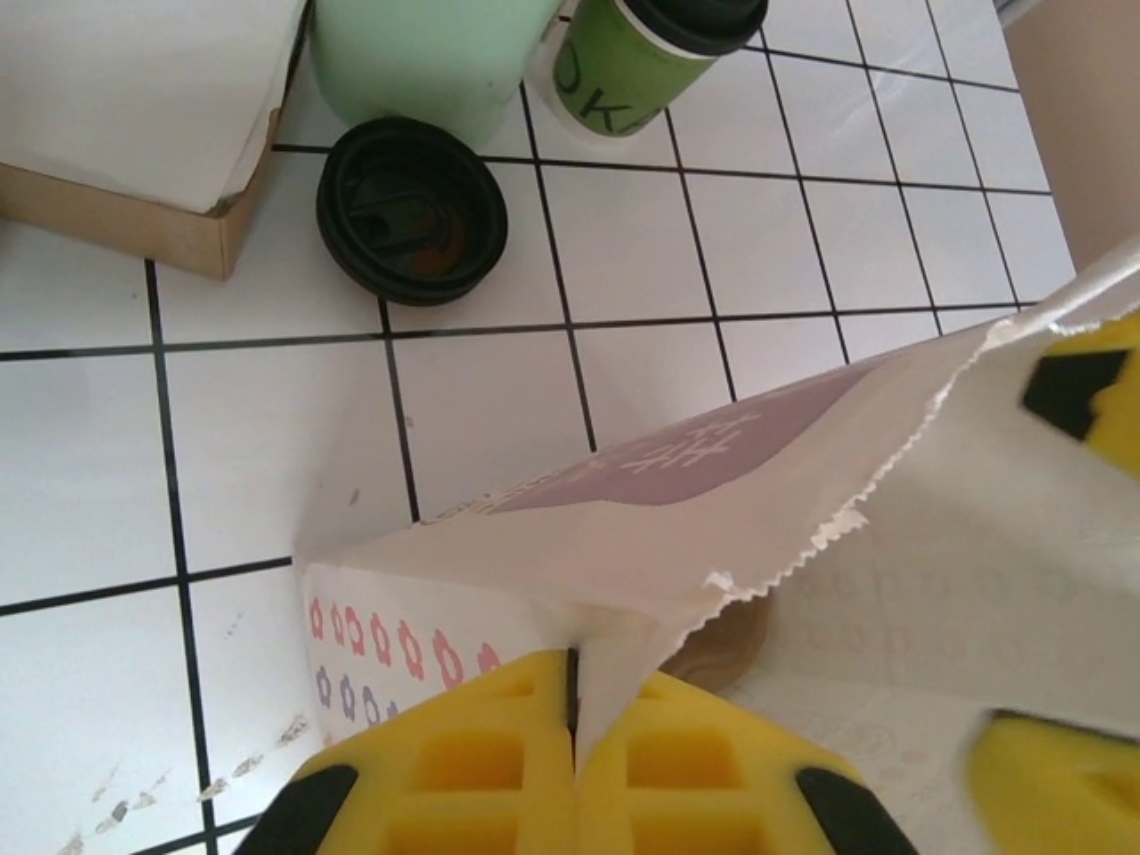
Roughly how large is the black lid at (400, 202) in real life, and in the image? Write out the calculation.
Actual size ≈ 8.8 cm
Edges: (339, 141), (479, 281)
Size in the image = √((479 − 339)² + (281 − 141)²) = 198 px
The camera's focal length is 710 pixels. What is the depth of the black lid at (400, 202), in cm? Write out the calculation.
Depth = focal length × actual size ÷ size in the image = 710 × 8.8 ÷ 198 = 31.6 cm
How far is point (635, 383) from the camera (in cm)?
39.8
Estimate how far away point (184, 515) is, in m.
0.29
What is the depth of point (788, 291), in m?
0.46
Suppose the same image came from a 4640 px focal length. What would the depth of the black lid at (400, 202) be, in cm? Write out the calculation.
Depth = focal length × actual size ÷ size in the image = 4640 × 8.8 ÷ 198 = 206.2 cm
